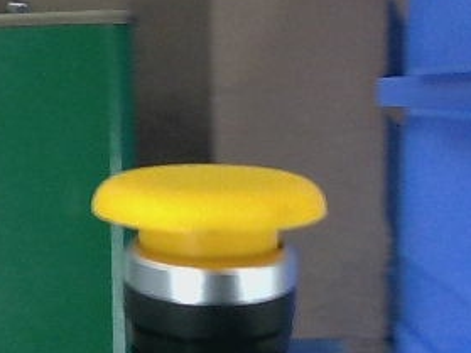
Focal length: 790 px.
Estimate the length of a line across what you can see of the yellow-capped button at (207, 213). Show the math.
Actual size ≈ 4.2 cm
Endpoints: (93, 210), (321, 216)
Size in the image = √((321 − 93)² + (216 − 210)²) = 228 px
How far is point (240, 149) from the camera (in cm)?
37.8
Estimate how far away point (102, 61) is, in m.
0.30
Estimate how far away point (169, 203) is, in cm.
13.5
